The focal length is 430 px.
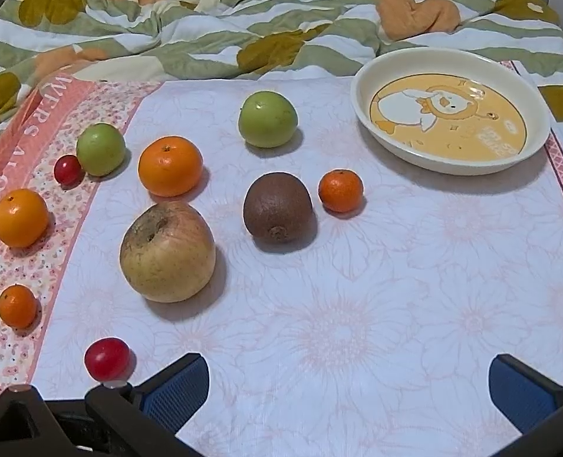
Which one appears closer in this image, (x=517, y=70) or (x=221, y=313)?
(x=221, y=313)

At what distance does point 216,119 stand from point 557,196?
35.6cm

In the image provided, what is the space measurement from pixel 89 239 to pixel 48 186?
0.117m

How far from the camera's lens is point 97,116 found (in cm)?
51.1

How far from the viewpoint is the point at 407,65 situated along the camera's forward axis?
46.2 cm

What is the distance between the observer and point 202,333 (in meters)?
0.312

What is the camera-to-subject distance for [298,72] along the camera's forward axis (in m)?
0.761

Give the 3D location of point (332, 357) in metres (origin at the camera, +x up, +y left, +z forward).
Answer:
(-0.087, -0.034, 0.288)

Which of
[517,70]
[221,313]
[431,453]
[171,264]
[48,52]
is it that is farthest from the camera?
[48,52]

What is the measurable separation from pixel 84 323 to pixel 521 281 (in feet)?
1.152

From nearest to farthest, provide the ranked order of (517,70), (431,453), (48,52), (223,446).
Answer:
(431,453), (223,446), (517,70), (48,52)

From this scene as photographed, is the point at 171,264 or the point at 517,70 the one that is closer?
the point at 171,264

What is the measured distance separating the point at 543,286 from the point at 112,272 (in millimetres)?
353

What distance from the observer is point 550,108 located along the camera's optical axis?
0.586 meters

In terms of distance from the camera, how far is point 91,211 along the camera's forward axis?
40.7 centimetres

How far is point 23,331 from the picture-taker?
1.094ft

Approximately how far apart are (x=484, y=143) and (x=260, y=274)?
0.816 ft

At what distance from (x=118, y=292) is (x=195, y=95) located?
0.266 m

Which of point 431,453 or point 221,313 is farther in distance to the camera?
point 221,313

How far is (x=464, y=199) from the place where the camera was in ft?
1.177

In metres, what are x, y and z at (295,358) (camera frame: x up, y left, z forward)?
(-0.088, -0.008, 0.291)

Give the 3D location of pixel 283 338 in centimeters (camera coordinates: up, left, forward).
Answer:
(-7.7, 0.0, 30.2)

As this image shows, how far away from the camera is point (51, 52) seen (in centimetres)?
97.3
